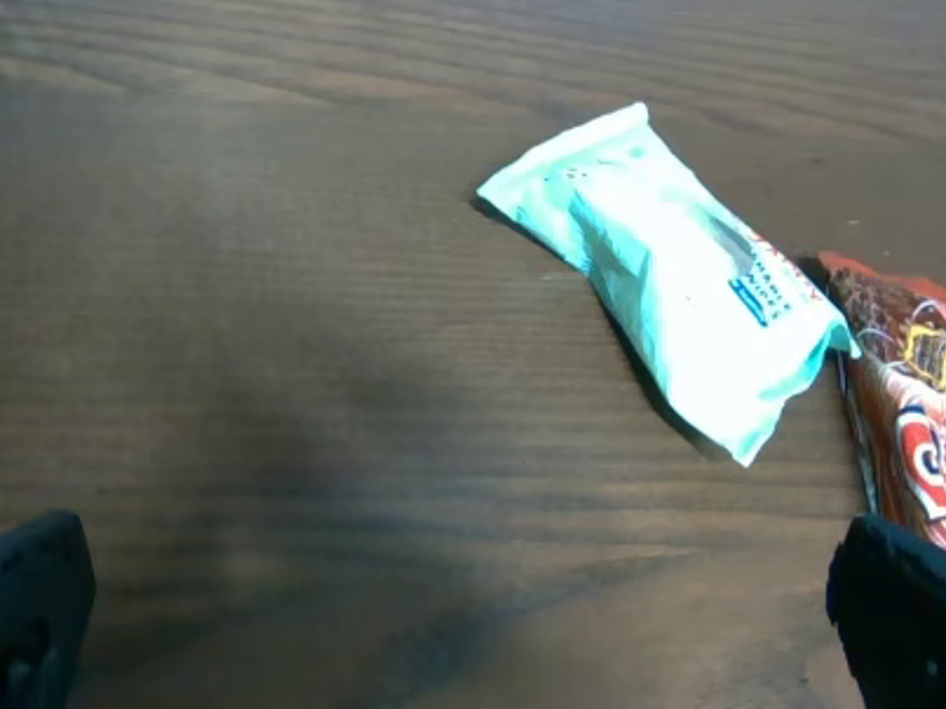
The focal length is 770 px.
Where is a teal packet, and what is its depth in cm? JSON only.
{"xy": [728, 320], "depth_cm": 22.9}
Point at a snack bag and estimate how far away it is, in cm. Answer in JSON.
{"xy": [902, 308], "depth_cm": 25.4}
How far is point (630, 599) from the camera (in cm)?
20.6
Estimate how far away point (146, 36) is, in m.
0.29
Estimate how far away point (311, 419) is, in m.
0.22
